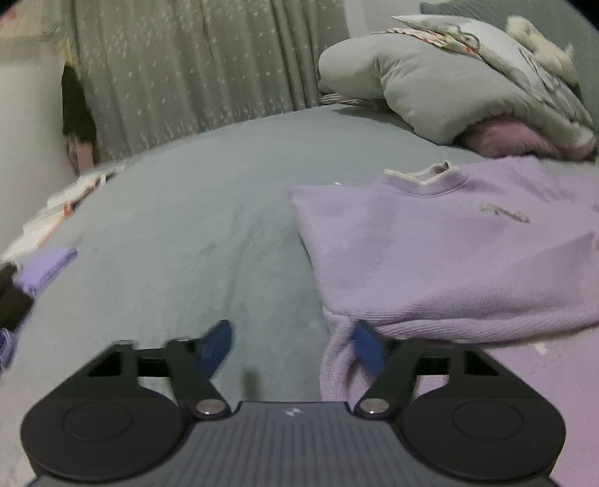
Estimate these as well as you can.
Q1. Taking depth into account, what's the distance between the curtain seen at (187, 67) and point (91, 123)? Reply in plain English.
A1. Around 91 cm.

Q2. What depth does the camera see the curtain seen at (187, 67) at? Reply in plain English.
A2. The camera is 170 cm from the curtain seen at (187, 67).

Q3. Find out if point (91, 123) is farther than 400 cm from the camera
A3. No

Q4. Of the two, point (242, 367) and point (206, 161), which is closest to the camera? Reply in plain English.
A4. Point (242, 367) is the nearer one.

